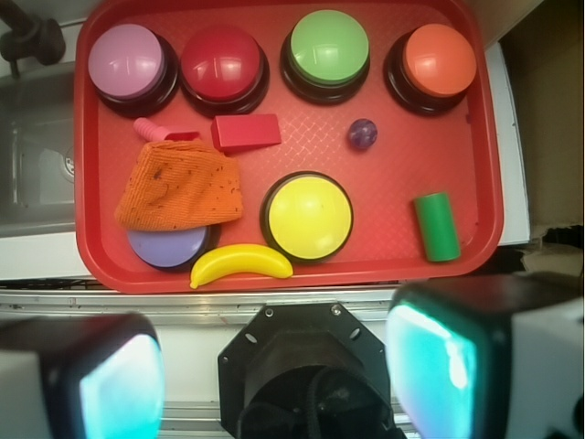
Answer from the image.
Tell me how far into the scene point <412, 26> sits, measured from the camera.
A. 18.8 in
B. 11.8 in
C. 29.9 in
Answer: B
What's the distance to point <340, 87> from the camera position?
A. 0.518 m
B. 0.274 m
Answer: B
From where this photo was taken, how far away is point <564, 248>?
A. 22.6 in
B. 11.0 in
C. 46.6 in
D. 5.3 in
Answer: B
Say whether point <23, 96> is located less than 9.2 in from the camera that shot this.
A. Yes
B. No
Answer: B
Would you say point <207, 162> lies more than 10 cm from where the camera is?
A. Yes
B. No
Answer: A
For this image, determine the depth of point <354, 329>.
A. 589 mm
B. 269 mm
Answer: B
